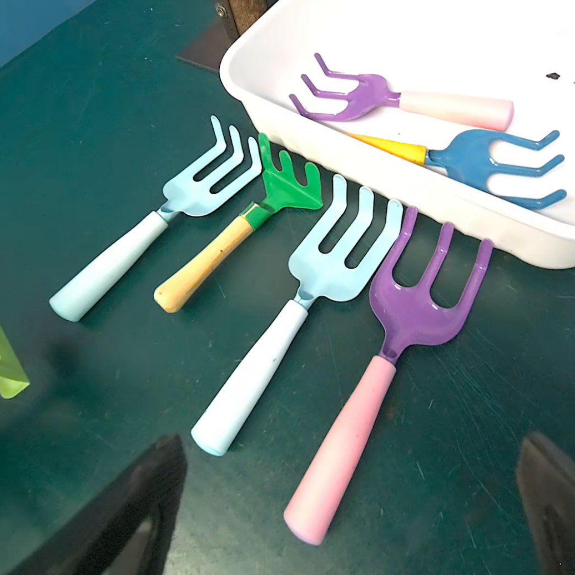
<question>Determine how far the end effector tips are from the pale handle at (319, 492). Use inches. Just the number.</question>
<answer>5.7</answer>
